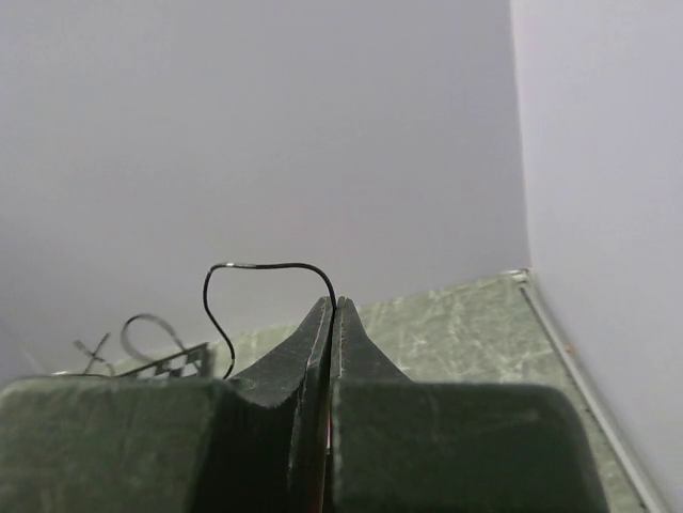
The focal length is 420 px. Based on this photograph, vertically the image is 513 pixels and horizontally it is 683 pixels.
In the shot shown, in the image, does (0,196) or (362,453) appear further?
(0,196)

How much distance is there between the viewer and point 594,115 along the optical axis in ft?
1.51

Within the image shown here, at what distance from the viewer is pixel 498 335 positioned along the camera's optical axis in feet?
2.44

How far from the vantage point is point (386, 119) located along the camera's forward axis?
70.3 centimetres

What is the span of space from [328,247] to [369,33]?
0.39m

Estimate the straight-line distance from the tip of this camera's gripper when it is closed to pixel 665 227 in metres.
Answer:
0.38

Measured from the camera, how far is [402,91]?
0.68 m

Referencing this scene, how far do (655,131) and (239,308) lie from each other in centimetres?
79.2

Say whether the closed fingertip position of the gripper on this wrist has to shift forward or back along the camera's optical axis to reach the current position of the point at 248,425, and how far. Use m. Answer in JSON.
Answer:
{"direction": "back", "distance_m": 0.107}

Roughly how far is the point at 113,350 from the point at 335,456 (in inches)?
45.03

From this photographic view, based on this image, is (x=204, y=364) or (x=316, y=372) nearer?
(x=316, y=372)

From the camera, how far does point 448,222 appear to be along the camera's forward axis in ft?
2.65

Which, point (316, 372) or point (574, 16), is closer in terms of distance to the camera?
point (316, 372)

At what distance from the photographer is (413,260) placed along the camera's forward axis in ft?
2.80

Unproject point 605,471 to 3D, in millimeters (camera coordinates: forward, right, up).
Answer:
(517, 320, -271)

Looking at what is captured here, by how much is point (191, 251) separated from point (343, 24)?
511mm

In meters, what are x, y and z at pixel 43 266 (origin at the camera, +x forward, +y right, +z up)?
(0.872, -0.644, -0.026)

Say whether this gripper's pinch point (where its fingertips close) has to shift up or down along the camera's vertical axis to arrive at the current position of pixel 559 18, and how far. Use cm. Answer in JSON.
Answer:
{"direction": "up", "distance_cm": 29.5}

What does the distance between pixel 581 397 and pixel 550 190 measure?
311 mm

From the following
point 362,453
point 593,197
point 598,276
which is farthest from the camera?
point 598,276

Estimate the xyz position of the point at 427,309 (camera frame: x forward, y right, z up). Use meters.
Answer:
(0.847, 0.157, -0.111)

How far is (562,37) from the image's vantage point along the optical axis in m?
0.49

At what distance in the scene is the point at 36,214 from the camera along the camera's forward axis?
31.73 inches

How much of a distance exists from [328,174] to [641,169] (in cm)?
48.4

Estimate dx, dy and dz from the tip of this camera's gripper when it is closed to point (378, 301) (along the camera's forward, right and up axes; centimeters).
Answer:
(76.1, 6.8, -8.4)

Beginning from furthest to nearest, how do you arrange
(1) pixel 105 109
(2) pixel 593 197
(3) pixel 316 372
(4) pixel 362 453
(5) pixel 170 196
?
1. (5) pixel 170 196
2. (1) pixel 105 109
3. (2) pixel 593 197
4. (3) pixel 316 372
5. (4) pixel 362 453

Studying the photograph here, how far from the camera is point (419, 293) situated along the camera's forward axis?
0.89 m
